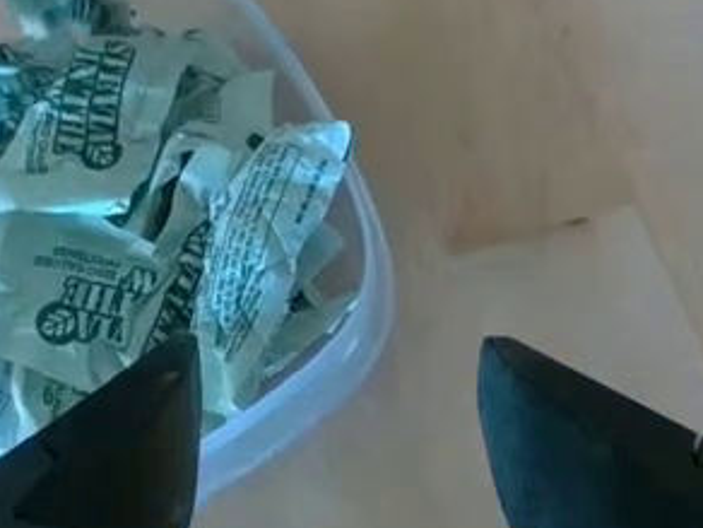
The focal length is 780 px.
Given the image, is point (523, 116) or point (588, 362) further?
point (523, 116)

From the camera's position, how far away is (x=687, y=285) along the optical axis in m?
0.17

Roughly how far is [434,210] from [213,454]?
0.279 feet

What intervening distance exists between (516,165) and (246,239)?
80 mm

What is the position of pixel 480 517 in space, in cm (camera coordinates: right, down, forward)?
(2.5, 5.1, 16.3)

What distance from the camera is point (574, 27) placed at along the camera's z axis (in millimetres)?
203

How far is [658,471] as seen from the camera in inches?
2.79

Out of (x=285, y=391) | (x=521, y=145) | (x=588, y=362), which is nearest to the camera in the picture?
(x=285, y=391)

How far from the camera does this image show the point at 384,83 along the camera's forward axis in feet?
0.68

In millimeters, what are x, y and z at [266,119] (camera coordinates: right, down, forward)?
(-18, -30, 159)

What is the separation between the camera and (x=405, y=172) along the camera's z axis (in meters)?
0.20

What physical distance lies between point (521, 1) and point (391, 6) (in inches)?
1.36

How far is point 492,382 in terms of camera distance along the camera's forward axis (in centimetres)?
10.4

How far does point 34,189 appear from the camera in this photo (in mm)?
148

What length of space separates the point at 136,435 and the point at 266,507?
103 millimetres

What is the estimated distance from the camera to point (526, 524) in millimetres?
94

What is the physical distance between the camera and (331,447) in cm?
17.2

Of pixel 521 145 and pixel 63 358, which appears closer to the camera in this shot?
pixel 63 358

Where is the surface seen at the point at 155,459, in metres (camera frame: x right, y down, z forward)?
(-0.020, 0.020, 0.078)

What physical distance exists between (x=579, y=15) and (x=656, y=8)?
0.02 m

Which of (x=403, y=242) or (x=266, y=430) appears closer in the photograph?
(x=266, y=430)

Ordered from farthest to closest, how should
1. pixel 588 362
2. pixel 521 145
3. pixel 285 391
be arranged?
1. pixel 521 145
2. pixel 588 362
3. pixel 285 391
